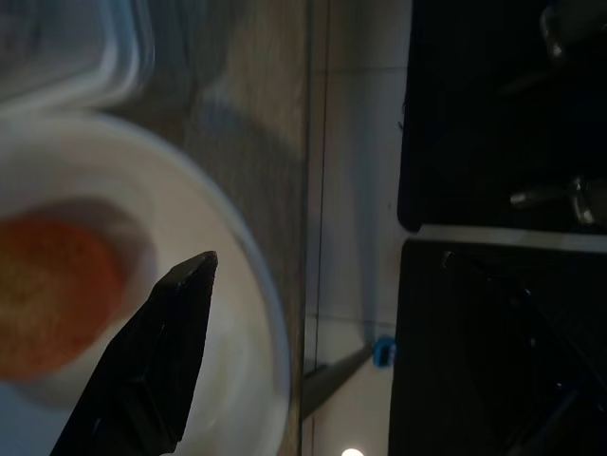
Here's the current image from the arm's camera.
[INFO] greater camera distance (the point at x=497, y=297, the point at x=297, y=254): the point at x=297, y=254
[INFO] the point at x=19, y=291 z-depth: 14.8 cm
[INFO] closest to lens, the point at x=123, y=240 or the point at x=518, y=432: the point at x=518, y=432
